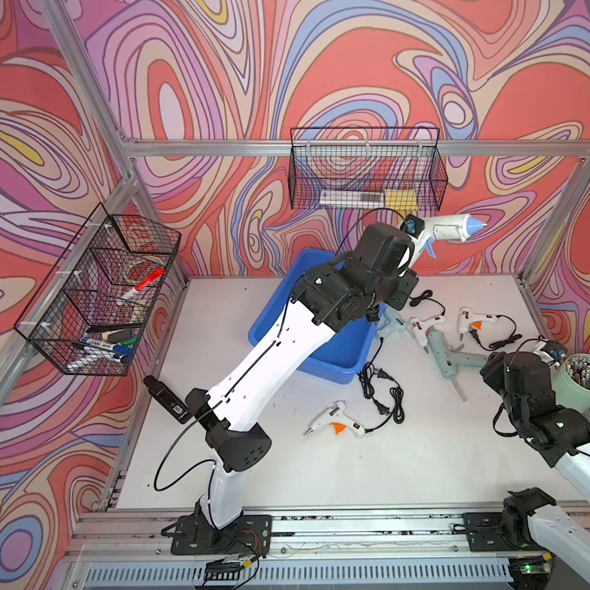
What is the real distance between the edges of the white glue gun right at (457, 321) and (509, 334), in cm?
16.1
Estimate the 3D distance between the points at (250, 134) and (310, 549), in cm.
96.2
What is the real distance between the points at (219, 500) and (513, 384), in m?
0.52
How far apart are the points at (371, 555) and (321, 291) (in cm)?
59.4
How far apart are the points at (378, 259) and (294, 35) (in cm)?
60.7
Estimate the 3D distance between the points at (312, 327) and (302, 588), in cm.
56.9
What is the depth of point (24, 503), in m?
0.64
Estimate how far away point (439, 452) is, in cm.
86.9
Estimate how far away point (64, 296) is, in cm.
68.6
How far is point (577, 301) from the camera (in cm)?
100.1
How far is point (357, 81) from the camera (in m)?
0.83
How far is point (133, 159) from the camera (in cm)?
92.5
